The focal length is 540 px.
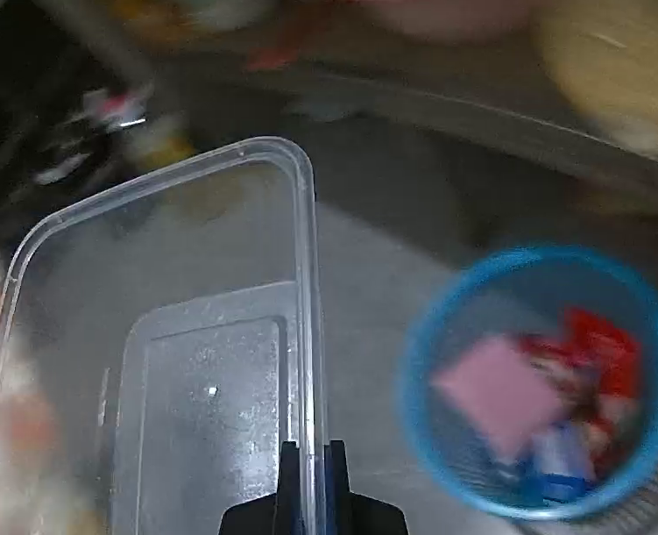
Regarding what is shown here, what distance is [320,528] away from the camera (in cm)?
9.4

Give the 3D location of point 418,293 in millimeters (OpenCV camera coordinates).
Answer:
(131, 37, 788)

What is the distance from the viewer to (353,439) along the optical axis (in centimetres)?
71.2

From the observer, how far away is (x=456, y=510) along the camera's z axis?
588 mm

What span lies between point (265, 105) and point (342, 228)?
39.4 centimetres

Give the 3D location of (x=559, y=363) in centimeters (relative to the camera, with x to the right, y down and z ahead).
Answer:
(23.2, 9.2, 50.1)

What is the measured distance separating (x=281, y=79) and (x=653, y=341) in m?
0.51

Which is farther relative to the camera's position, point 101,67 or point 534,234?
point 101,67

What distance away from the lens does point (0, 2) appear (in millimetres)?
908

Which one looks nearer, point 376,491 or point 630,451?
point 630,451

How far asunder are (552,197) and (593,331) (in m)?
0.30

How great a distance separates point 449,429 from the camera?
492 millimetres

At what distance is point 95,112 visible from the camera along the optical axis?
3.974ft

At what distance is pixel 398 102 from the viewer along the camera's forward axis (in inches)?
19.18

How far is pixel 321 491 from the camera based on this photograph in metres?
0.10

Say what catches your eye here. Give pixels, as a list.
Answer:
- clear plastic food container (166, 385)
- blue mesh trash basket (547, 280)

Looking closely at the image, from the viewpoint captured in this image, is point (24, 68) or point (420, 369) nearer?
point (420, 369)

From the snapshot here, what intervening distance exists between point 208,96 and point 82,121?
383 mm
